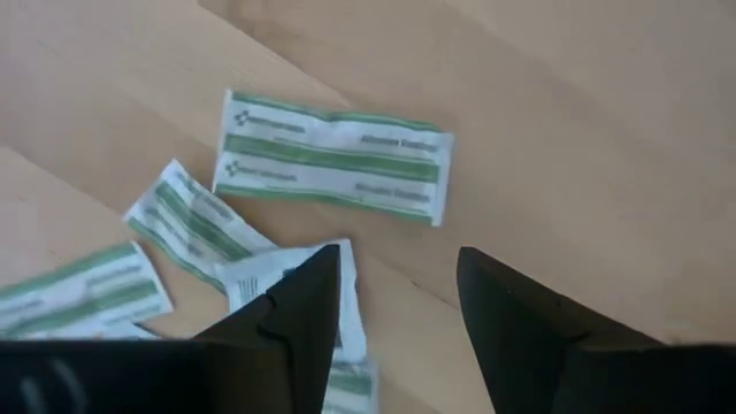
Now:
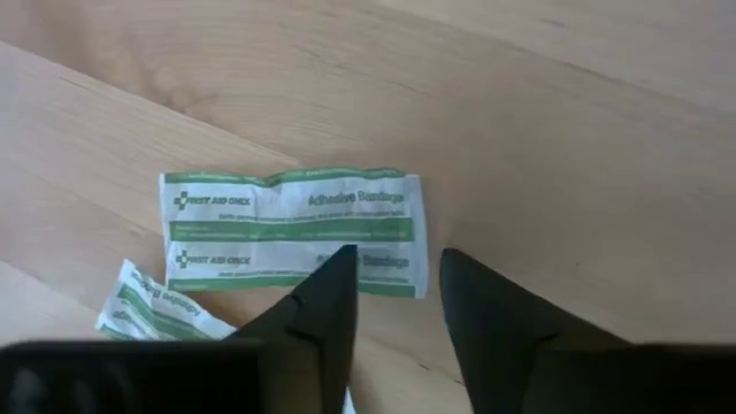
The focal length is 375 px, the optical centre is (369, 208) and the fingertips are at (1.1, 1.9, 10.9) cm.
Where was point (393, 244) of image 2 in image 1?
[420, 184]
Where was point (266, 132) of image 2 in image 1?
[331, 76]
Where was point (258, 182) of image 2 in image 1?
[319, 115]
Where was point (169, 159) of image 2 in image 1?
[237, 79]
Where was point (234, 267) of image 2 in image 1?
[280, 182]
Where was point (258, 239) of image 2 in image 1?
[306, 163]
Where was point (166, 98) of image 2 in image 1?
[249, 28]
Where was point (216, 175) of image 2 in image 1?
[280, 102]
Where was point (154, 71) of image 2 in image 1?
[245, 2]
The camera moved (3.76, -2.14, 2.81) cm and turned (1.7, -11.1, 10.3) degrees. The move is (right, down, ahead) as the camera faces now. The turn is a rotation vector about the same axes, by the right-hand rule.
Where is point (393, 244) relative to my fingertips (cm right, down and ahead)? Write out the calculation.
Match in image 1: (420, 184)
Lens distortion: small
With the camera's turn undone = (420, 184) rotated by (-1.7, 11.1, -10.3) degrees = (492, 178)
Disparity in x = 492 - 393 = 99 px
Pixels from centre = 492 - 369 = 123 px
Depth = (focal length * move right - pixels from centre * move ahead) / disparity = (375 * 3.76 - 123 * 2.81) / 99 = (1410 - 345.63) / 99 = 1064.37 / 99 = 10.8 cm
Right of the camera = (x - centre x) * depth / focal length = (393 - 369) * 10.8 / 375 = 0.7 cm
Down from the camera = (y - centre y) * depth / focal length = (244 - 208) * 10.8 / 375 = 1.0 cm
Offset = (right, down, depth) - fingertips = (0.7, 1.0, 10.8) - (1.1, 1.9, 10.9) = (-0.4, -0.9, -0.1) cm
Would the fingertips close on that exact spot? yes
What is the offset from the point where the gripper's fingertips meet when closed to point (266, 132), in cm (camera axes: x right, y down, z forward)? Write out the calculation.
Match in image 1: (331, 76)
Lens distortion: small
With the camera's turn undone = (331, 76) rotated by (-1.7, 11.1, -10.3) degrees = (382, 91)
Disparity in x = 382 - 266 = 116 px
Pixels from centre = 382 - 369 = 13 px
Depth = (focal length * move right - pixels from centre * move ahead) / disparity = (375 * 3.76 - 13 * 2.81) / 116 = (1410 - 36.53) / 116 = 1373.47 / 116 = 11.8 cm
Right of the camera = (x - centre x) * depth / focal length = (266 - 369) * 11.8 / 375 = -3.2 cm
Down from the camera = (y - centre y) * depth / focal length = (132 - 208) * 11.8 / 375 = -2.4 cm
Offset = (right, down, depth) - fingertips = (-3.2, -2.4, 11.8) - (1.1, 1.9, 10.9) = (-4.3, -4.3, 0.9) cm
Would the fingertips close on that exact spot? no
